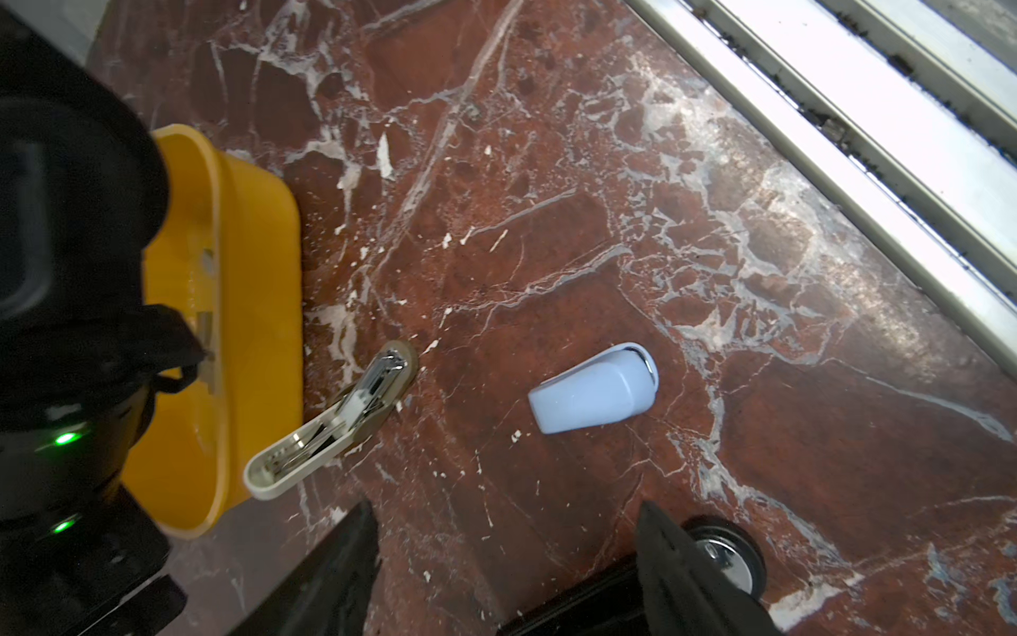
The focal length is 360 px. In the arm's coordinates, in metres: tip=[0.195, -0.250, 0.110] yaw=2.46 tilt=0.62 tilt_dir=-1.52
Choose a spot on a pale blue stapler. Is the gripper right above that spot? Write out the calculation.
Pale blue stapler: at (594, 388)
Spot straight below the gripper: (573, 433)
Gap right in the image ≈ 0.010 m
Gap up in the image ≈ 0.021 m
Image right, in the arm's axes = (cos(yaw), sin(yaw)) = (cos(2.46), sin(2.46)) = (-0.777, 0.630)
Image up, in the arm's axes = (-sin(yaw), cos(yaw)) = (-0.630, -0.777)
Move = gap right × image right + gap up × image up = 0.010 × (-0.777, 0.630) + 0.021 × (-0.630, -0.777) = (-0.021, -0.010) m
Goal = tip + move = (0.195, -0.250) + (-0.021, -0.010) = (0.174, -0.260) m
Distance to move = √((-0.021)² + (-0.010)²) = 0.023 m
Lined up (within 0.02 m)? 0.023 ≥ 0.02, so no
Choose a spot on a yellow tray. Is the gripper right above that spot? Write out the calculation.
Yellow tray: at (258, 275)
Spot straight below the gripper: (573, 433)
Gap right in the image ≈ -0.206 m
Gap up in the image ≈ 0.073 m
Image right, in the arm's axes = (cos(yaw), sin(yaw)) = (cos(2.46), sin(2.46)) = (-0.777, 0.630)
Image up, in the arm's axes = (-sin(yaw), cos(yaw)) = (-0.630, -0.777)
Move = gap right × image right + gap up × image up = -0.206 × (-0.777, 0.630) + 0.073 × (-0.630, -0.777) = (0.114, -0.187) m
Goal = tip + move = (0.195, -0.250) + (0.114, -0.187) = (0.309, -0.437) m
Distance to move = √(0.114² + (-0.187)²) = 0.219 m
Lined up (within 0.02 m)? 0.219 ≥ 0.02, so no
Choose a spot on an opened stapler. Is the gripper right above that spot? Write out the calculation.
Opened stapler: at (330, 423)
Spot straight below the gripper: (573, 433)
Gap right in the image ≈ -0.155 m
Gap up in the image ≈ -0.015 m, ignoring height (the point only appears above the landing spot because of the viewpoint)
Image right, in the arm's axes = (cos(yaw), sin(yaw)) = (cos(2.46), sin(2.46)) = (-0.777, 0.630)
Image up, in the arm's axes = (-sin(yaw), cos(yaw)) = (-0.630, -0.777)
Move = gap right × image right + gap up × image up = -0.155 × (-0.777, 0.630) + (-0.015) × (-0.630, -0.777) = (0.130, -0.086) m
Goal = tip + move = (0.195, -0.250) + (0.130, -0.086) = (0.325, -0.336) m
Distance to move = √(0.130² + (-0.086)²) = 0.156 m
Lined up (within 0.02 m)? 0.156 ≥ 0.02, so no
